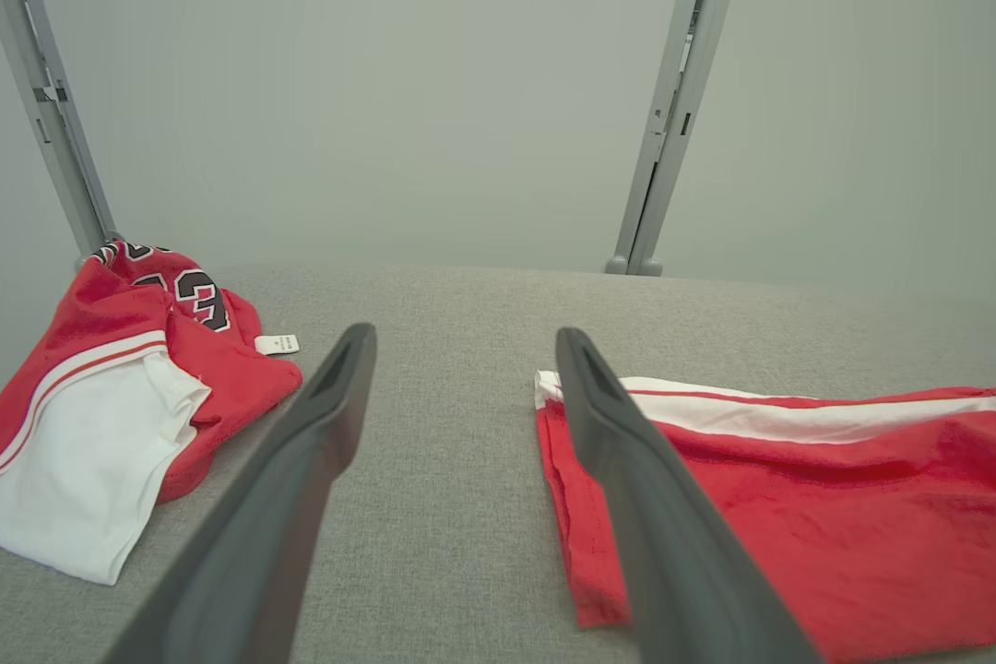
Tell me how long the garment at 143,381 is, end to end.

0.219 meters.

